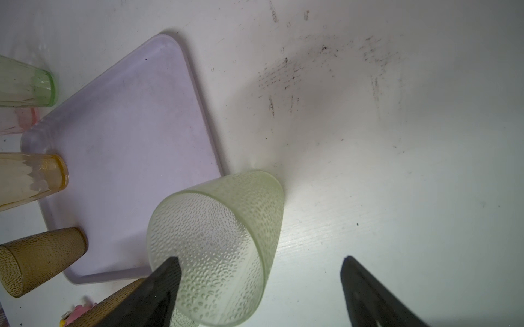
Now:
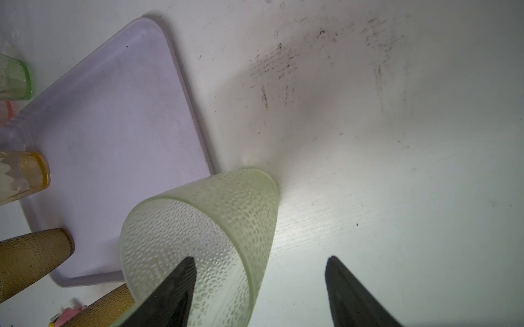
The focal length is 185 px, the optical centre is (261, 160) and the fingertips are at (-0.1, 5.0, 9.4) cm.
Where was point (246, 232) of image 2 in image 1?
[258, 222]
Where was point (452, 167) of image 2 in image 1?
[445, 171]
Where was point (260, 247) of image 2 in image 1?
[270, 237]
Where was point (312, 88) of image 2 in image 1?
[315, 98]
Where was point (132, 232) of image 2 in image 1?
[157, 224]
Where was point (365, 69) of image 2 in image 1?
[363, 81]
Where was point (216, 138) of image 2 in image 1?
[226, 143]
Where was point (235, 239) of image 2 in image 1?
[250, 227]
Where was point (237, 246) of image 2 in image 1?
[251, 233]
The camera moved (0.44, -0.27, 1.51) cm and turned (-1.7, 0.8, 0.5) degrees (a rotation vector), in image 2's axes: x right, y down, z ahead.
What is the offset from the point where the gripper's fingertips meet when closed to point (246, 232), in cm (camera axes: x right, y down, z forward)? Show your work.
Same point in image 1: (258, 222)
Lens distortion: small
With the camera's turn undone = (258, 222) rotated by (1.7, -0.8, -0.5) degrees = (256, 216)
Disparity in y = 216 − 232 = -16 px
Pixels from centre = 216 − 160 = 56 px
Depth = (focal length × move down − pixels from centre × move ahead) / disparity = (185 × (-0.27) − 56 × 1.51) / (-16) = (-49.95 − 84.56) / (-16) = -134.51 / (-16) = 8.4 cm
Right of the camera ≈ -0.7 cm
Down from the camera ≈ 3.1 cm
From the fingertips = (right, down, depth) − fingertips = (-0.7, 3.1, 8.4) − (-0.1, 5.0, 9.4) = (-0.6, -1.9, -1.0) cm
Between the fingers? no
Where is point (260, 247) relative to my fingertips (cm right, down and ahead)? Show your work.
Same point in image 1: (270, 237)
Lens distortion: small
With the camera's turn undone = (270, 237) rotated by (1.7, -0.8, -0.5) degrees = (268, 231)
Disparity in y = 231 − 247 = -16 px
Pixels from centre = 231 − 160 = 71 px
Depth = (focal length × move down − pixels from centre × move ahead) / disparity = (185 × (-0.27) − 71 × 1.51) / (-16) = (-49.95 − 107.21) / (-16) = -157.16 / (-16) = 9.8 cm
Right of the camera ≈ 0.0 cm
Down from the camera ≈ 4.3 cm
From the fingertips = (right, down, depth) − fingertips = (0.0, 4.3, 9.8) − (-0.1, 5.0, 9.4) = (0.1, -0.7, 0.4) cm
Between the fingers? maybe
